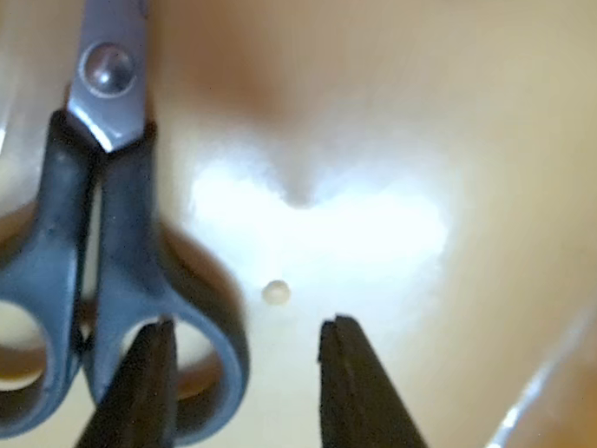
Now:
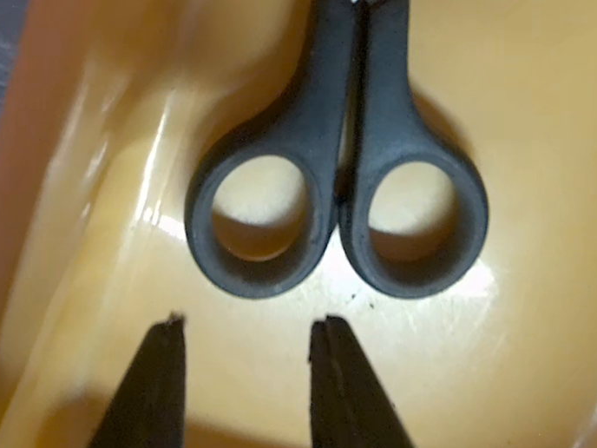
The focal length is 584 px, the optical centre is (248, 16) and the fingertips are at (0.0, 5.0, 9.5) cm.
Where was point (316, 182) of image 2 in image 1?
[48, 330]
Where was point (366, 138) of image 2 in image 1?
[105, 288]
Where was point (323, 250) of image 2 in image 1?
[62, 395]
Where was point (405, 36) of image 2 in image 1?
[153, 183]
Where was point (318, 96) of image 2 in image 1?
[48, 244]
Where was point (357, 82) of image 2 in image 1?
[94, 231]
